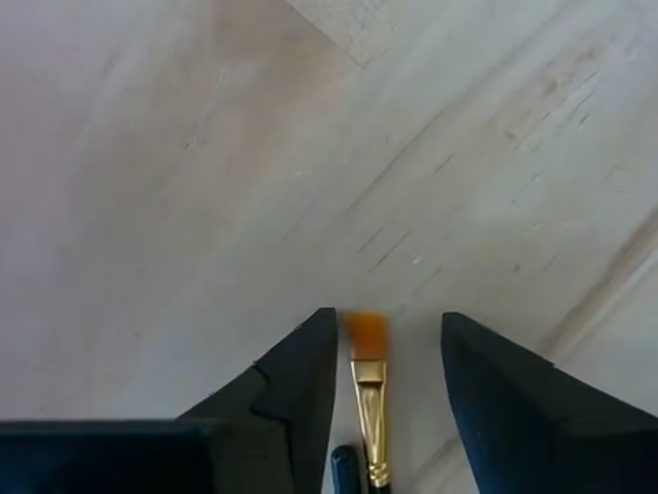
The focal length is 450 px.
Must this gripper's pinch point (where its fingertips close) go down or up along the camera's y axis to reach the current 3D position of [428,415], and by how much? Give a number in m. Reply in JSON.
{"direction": "down", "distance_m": 0.023}

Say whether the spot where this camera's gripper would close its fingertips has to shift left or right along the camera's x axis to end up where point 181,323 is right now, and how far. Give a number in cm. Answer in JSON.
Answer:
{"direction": "left", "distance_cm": 5.1}

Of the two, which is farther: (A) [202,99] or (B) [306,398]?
(A) [202,99]

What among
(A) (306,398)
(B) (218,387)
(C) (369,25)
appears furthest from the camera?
(B) (218,387)

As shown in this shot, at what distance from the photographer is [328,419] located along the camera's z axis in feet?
0.301

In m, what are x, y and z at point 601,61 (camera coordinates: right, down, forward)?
(0.058, -0.039, 0.091)

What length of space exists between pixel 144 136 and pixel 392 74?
57mm

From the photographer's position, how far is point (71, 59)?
3.88 inches

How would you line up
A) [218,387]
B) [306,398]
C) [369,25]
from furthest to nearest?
[218,387]
[369,25]
[306,398]

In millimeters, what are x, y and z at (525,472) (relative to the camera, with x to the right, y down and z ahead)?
(30, 34, 65)

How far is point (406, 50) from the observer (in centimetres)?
9.3

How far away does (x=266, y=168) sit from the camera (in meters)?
0.101

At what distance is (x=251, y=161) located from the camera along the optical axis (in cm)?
10.1

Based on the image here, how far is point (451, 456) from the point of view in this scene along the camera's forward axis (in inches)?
4.47

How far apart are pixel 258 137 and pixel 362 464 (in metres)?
0.087

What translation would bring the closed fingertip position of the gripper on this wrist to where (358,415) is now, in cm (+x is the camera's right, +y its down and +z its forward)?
(-0.8, 2.3, 0.4)

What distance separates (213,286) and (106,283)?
26 millimetres

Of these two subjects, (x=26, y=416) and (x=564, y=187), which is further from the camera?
(x=26, y=416)

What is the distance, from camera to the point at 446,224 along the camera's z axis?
10.1cm

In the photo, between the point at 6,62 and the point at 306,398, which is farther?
the point at 6,62

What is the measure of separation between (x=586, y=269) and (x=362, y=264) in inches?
2.06

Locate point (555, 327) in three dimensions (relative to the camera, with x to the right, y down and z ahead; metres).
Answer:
(0.055, 0.019, 0.104)

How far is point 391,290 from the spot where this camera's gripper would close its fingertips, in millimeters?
11

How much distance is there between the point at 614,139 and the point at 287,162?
0.072 m

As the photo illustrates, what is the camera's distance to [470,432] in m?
0.086

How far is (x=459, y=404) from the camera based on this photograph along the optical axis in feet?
0.301
